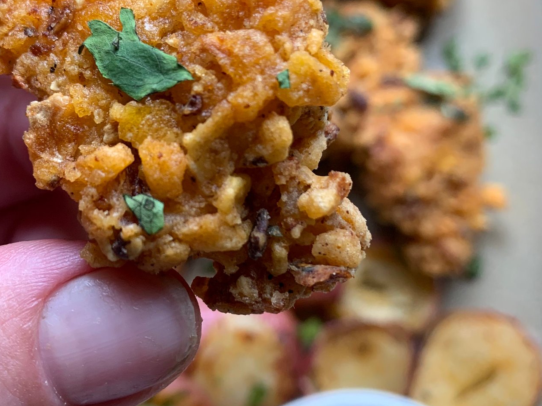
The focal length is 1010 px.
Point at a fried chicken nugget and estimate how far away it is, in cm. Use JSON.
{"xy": [180, 87], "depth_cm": 10.9}
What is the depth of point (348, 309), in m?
0.208
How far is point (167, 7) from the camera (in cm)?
11.2
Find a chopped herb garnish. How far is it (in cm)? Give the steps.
Position in the image: (132, 58)
Endpoints: (88, 24), (173, 86)
Span in the image = √((173 - 88)² + (86 - 24)²) = 105 px
True span ≈ 1.1 cm
Depth = focal length · true span / span in the image = 1010 · 1.1 / 105 = 10.6 cm
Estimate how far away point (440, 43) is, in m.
0.233
